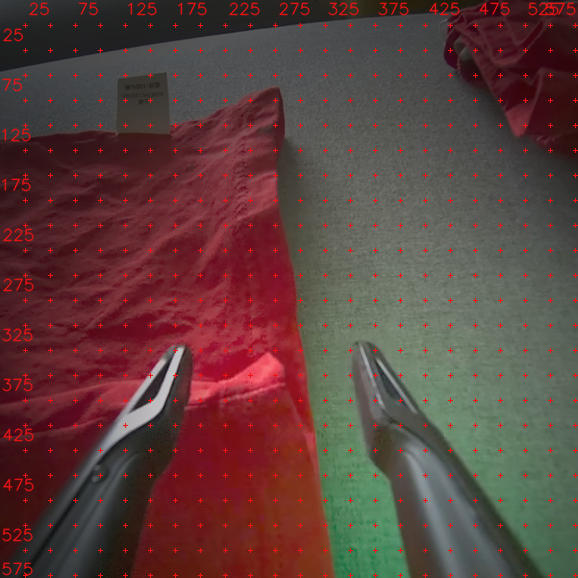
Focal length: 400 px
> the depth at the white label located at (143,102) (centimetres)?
Roughly 20.3 cm.
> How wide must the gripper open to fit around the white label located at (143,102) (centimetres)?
Roughly 2.7 cm.
